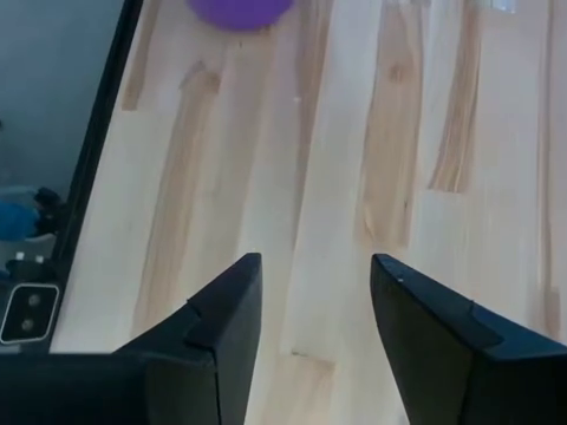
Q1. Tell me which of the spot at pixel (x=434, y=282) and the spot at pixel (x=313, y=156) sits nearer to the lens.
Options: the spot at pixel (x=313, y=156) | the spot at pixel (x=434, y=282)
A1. the spot at pixel (x=434, y=282)

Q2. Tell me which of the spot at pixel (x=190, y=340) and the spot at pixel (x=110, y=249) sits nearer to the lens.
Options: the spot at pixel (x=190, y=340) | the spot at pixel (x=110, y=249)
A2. the spot at pixel (x=190, y=340)

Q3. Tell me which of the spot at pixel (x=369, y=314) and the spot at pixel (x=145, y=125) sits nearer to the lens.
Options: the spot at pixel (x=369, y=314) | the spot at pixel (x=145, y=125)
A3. the spot at pixel (x=369, y=314)

